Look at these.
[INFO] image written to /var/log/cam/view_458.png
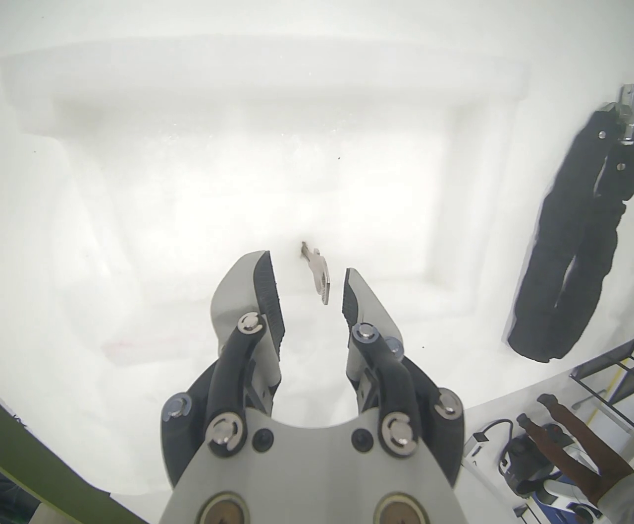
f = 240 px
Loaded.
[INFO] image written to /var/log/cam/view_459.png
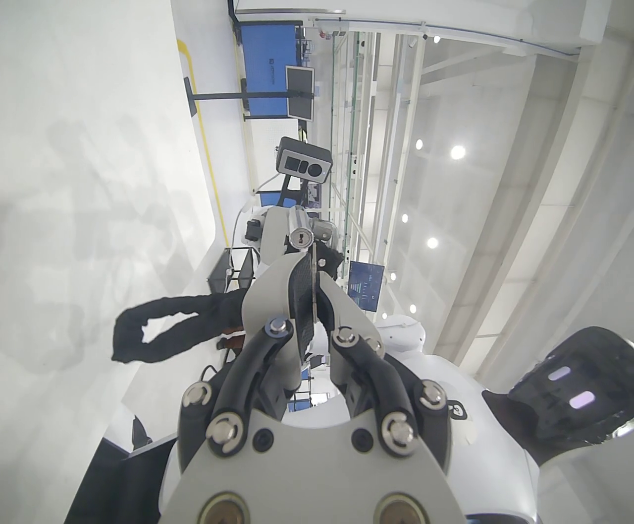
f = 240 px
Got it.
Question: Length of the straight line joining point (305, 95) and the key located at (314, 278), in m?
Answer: It's about 2.433 m.

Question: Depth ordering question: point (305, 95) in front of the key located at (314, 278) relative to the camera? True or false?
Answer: False.

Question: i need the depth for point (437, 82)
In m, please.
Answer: Maybe 3.807 m.

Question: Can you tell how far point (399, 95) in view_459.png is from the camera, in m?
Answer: 4.055 m or so.

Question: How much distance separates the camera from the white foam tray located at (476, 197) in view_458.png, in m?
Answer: I'd say 0.191 m.

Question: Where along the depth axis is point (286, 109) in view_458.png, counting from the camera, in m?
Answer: Depth: 0.135 m.

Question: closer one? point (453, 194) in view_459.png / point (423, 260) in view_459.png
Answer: Point (453, 194) in view_459.png.

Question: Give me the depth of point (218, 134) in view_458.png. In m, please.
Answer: 0.134 m or so.

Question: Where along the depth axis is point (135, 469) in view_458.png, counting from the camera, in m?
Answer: Around 0.239 m.

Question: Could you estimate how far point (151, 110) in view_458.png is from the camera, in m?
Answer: 0.125 m from the camera.

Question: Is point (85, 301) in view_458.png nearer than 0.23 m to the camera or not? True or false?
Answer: True.

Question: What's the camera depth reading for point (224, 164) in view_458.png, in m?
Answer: Point (224, 164) in view_458.png sits about 0.139 m away.

